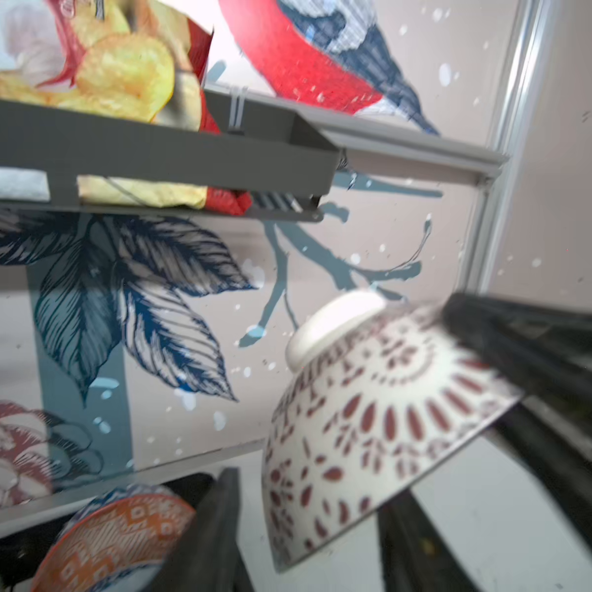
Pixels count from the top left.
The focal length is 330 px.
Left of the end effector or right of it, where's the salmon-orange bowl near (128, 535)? Left
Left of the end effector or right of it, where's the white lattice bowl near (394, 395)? Right
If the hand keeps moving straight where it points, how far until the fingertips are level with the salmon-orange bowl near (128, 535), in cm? Around 8.1 cm
